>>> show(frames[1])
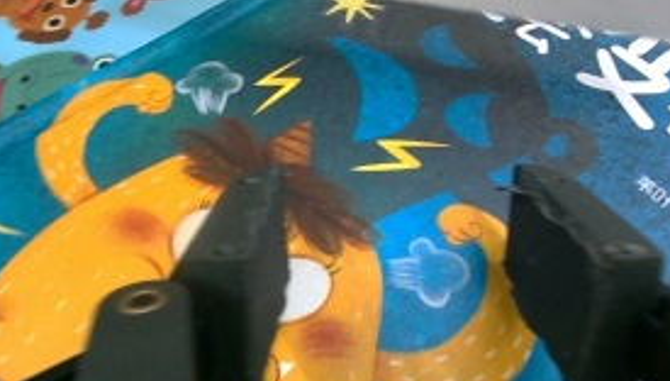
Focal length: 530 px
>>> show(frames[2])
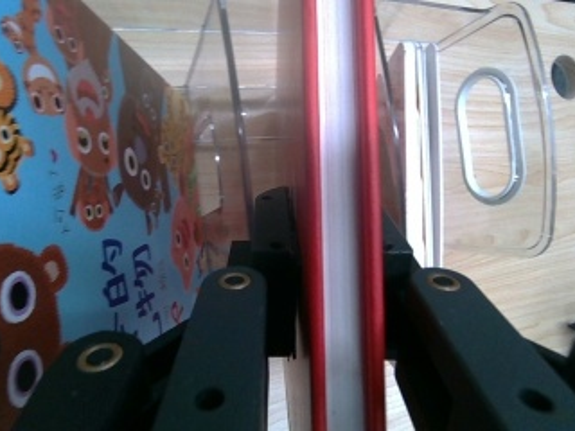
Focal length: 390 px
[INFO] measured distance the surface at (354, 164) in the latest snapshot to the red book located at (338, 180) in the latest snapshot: 0.004 m.
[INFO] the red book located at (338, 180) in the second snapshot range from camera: 0.073 m.
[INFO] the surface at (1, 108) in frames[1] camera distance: 0.145 m.
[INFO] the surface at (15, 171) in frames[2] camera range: 0.091 m.
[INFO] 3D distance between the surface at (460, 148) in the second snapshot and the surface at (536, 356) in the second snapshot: 0.220 m.
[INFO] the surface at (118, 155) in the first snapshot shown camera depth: 0.126 m.
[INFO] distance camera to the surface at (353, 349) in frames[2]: 0.073 m.
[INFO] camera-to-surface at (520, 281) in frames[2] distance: 0.401 m.
